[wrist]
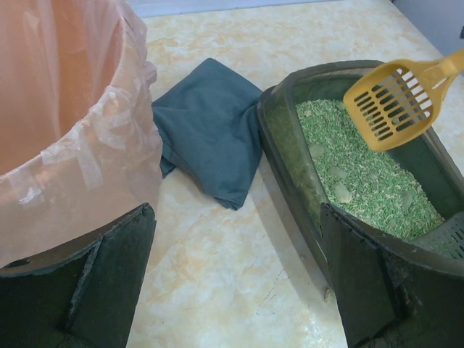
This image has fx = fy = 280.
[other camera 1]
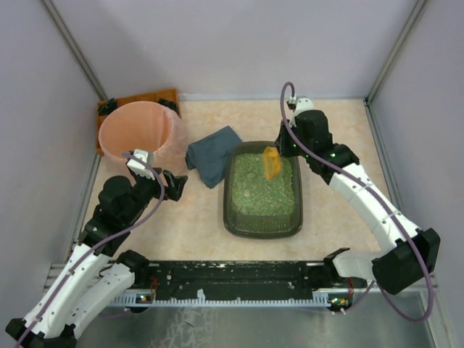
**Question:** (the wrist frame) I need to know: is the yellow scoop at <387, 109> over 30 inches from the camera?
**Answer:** no

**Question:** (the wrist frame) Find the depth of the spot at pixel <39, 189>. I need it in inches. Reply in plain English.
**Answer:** That's 5.5 inches.

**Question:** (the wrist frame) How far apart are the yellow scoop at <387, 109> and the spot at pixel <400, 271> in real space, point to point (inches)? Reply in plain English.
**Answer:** Around 14.6 inches, point to point.

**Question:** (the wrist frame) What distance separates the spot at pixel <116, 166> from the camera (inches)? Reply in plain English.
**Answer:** Roughly 6.8 inches.

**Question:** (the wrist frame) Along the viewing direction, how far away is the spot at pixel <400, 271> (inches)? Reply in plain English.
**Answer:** 2.9 inches.

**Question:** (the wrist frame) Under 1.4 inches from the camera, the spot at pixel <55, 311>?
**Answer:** no

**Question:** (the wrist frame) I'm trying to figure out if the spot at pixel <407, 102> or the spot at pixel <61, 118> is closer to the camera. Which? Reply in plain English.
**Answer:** That would be the spot at pixel <61, 118>.

